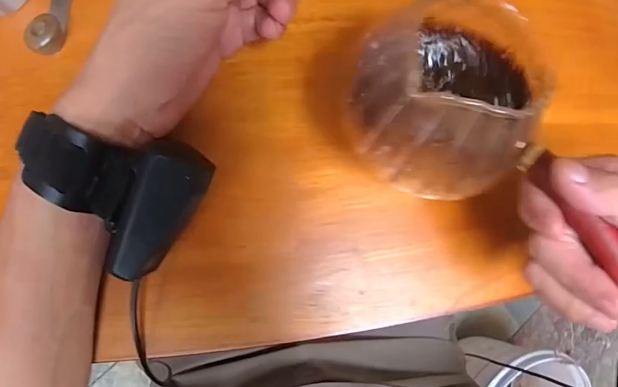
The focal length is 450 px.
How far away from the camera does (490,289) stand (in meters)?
0.272

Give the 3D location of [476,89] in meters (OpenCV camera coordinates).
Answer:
(0.093, -0.060, 0.237)

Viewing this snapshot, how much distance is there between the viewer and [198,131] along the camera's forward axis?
256 mm

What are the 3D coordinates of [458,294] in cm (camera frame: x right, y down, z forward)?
(9.3, 6.3, 26.7)

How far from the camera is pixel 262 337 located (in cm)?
25.0

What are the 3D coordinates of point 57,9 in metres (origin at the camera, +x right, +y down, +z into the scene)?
(-0.165, -0.122, 0.245)

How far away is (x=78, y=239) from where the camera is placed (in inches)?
7.79

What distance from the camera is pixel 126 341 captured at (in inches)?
9.27

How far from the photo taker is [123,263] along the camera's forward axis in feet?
0.672

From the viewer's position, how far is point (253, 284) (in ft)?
0.832

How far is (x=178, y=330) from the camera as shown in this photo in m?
0.243

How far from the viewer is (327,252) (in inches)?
10.31
